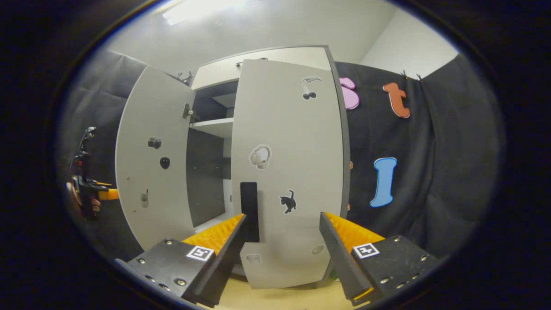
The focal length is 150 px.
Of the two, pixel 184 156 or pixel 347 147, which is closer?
pixel 347 147

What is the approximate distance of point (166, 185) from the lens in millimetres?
331

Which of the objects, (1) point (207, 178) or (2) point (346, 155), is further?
(1) point (207, 178)

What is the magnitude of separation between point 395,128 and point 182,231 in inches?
43.94

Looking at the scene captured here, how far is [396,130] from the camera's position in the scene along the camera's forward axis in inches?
23.59

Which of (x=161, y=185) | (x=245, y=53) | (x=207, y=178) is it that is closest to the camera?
(x=161, y=185)

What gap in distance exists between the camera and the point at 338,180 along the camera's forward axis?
0.321 metres

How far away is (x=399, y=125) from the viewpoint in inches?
23.38

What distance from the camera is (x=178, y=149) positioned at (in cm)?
39.3

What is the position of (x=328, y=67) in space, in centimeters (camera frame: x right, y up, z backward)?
(16.0, 30.7, -35.1)

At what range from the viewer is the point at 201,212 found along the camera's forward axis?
0.507 meters

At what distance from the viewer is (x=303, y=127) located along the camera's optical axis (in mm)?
305

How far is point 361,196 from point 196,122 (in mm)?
864

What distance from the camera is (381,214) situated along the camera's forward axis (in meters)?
0.617

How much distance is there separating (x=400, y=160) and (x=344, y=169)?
0.587 metres

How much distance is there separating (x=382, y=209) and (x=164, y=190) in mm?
1006

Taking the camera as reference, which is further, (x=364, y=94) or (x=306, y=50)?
(x=364, y=94)

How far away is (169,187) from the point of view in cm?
34.3

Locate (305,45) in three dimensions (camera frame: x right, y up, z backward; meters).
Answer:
(0.099, 0.436, -0.368)

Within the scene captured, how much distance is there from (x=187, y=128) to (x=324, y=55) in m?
0.536

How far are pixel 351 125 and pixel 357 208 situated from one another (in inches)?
19.68

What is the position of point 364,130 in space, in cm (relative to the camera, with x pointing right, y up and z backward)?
(45.9, 14.5, -64.3)

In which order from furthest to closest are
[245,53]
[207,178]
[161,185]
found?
1. [207,178]
2. [245,53]
3. [161,185]
